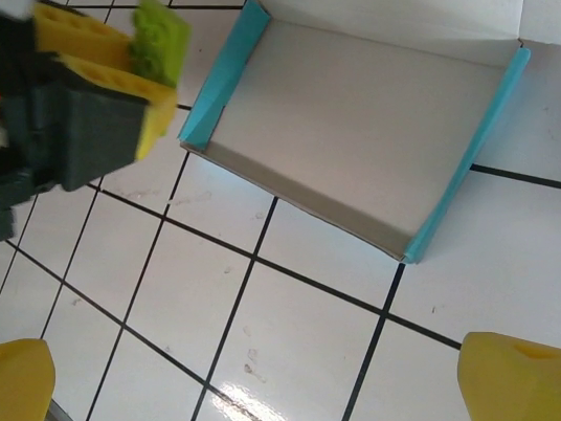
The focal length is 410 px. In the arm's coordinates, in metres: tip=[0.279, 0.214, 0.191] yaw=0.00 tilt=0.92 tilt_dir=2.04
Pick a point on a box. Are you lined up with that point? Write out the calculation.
Box: at (356, 90)
Spot straight below the gripper: (408, 348)
Error right in the image ~ -0.011 m
Error up in the image ~ 0.174 m
Image right, in the arm's axes = (cos(yaw), sin(yaw)) = (cos(0.00), sin(0.00)) = (1.000, 0.000)
Image up, in the arm's axes = (-sin(yaw), cos(yaw)) = (0.000, 1.000)
Move = error right * image right + error up * image up = -0.011 * (1.000, 0.000) + 0.174 * (0.000, 1.000) = (-0.011, 0.174) m
Target = tip + move = (0.279, 0.214) + (-0.011, 0.174) = (0.268, 0.388) m
Distance to move = sqrt((-0.011)**2 + 0.174**2) = 0.174 m
Lined up (within 0.02 m)? 0.174 >= 0.02, so no
